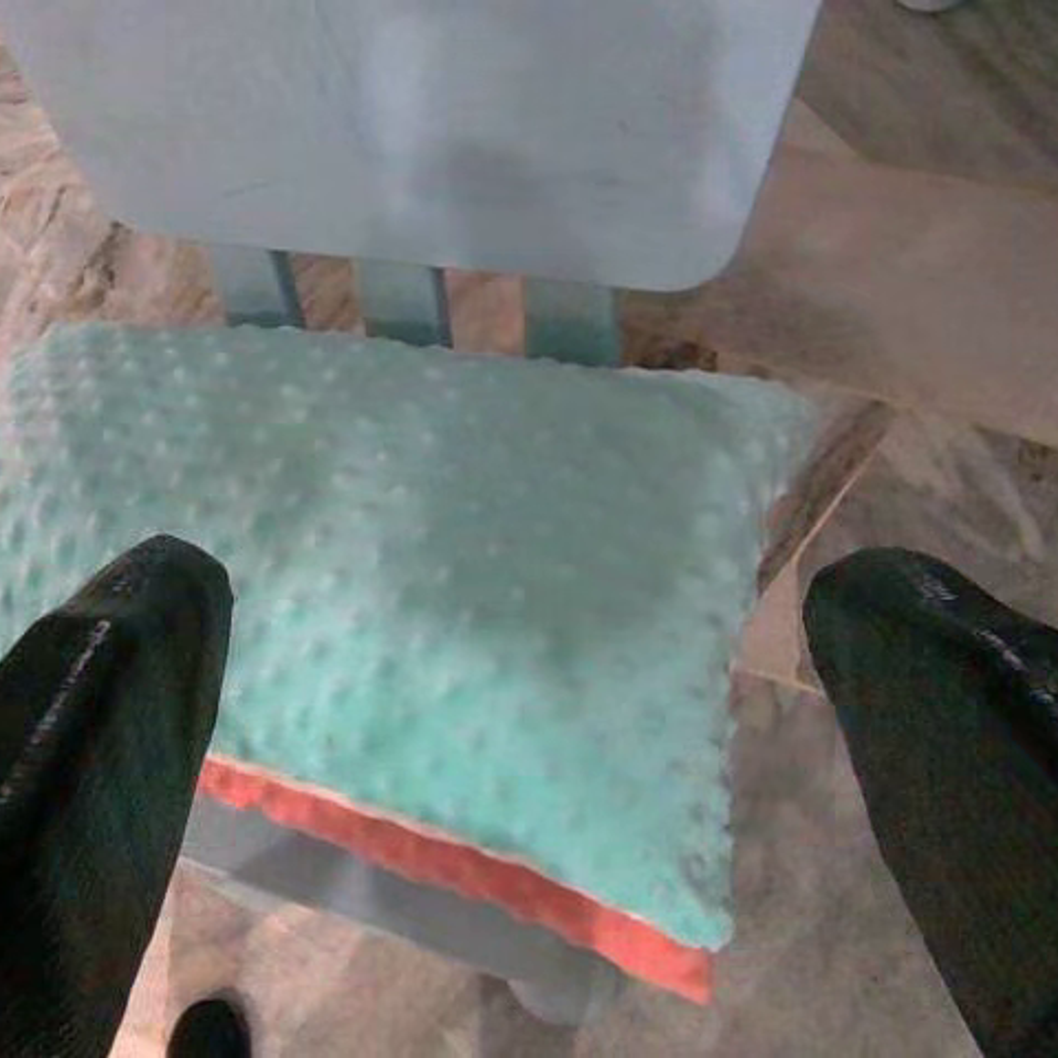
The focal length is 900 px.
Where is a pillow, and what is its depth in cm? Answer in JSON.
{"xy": [488, 556], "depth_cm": 34.2}
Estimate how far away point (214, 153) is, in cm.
41.8
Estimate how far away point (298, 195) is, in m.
0.421
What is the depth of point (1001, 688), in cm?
7.1
